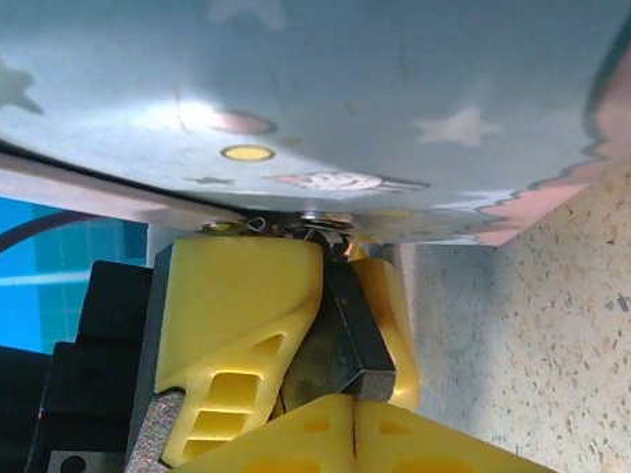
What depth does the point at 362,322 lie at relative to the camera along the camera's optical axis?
0.318ft

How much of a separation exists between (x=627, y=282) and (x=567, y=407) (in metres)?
0.053

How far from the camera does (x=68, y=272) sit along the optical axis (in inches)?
27.86

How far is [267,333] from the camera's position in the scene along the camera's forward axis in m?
0.100

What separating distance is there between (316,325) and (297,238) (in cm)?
1.7

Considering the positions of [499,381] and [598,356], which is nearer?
[598,356]

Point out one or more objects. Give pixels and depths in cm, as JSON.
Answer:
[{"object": "padlock", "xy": [345, 338], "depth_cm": 9.4}]

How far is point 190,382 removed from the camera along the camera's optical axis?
10.4 cm

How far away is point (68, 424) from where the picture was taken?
0.147 m

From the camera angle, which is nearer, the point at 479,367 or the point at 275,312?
the point at 275,312

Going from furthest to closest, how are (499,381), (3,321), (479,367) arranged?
(3,321) → (479,367) → (499,381)

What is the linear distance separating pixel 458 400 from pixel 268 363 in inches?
7.78

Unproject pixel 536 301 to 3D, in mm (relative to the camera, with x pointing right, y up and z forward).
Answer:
(76, -22, 180)

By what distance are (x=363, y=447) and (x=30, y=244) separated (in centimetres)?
72.7

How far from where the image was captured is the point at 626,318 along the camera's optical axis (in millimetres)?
131

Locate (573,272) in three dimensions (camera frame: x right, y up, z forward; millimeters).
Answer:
(77, -11, 155)

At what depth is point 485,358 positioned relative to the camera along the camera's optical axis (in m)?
0.232

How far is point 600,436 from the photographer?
145 millimetres
